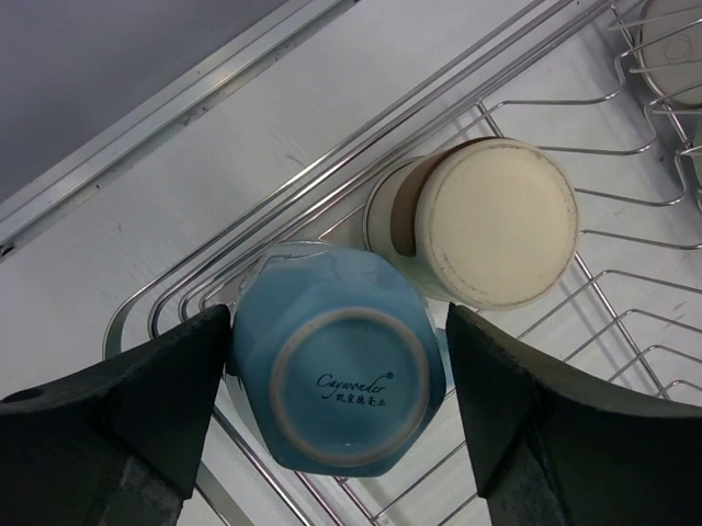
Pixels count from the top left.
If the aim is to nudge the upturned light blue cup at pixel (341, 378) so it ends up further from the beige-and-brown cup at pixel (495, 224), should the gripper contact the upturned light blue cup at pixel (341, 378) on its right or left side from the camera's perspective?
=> right
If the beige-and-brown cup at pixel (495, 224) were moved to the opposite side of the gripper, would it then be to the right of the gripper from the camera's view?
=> no
